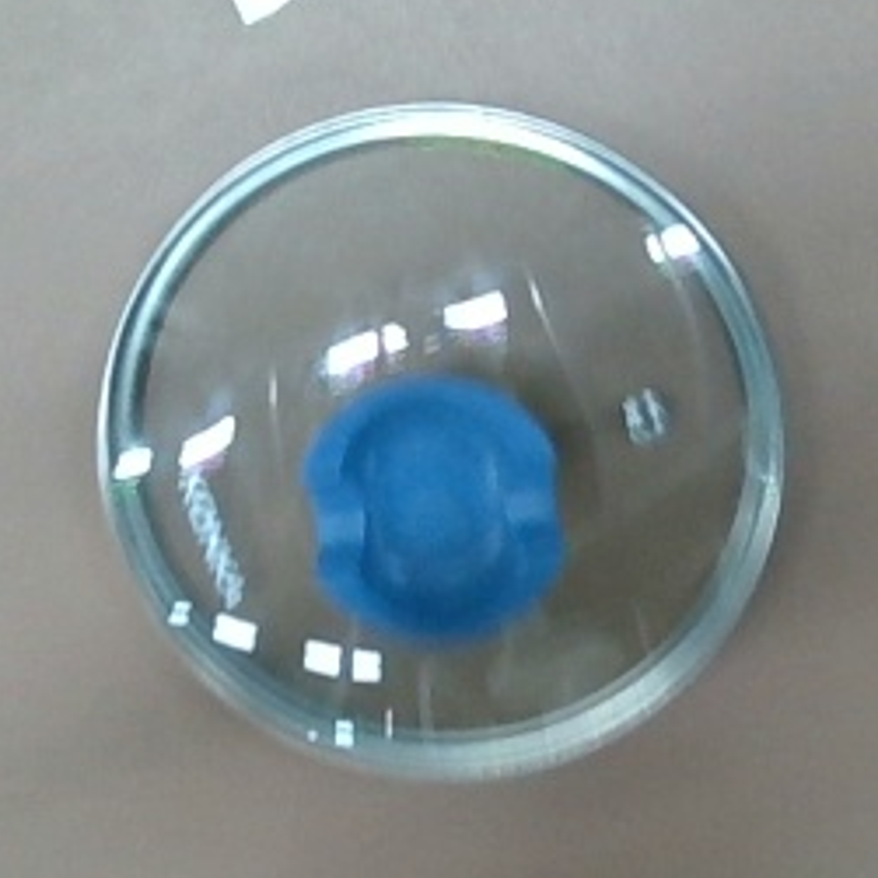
Please work out how wide the blue knob is.
That'd be about 5.4 cm.
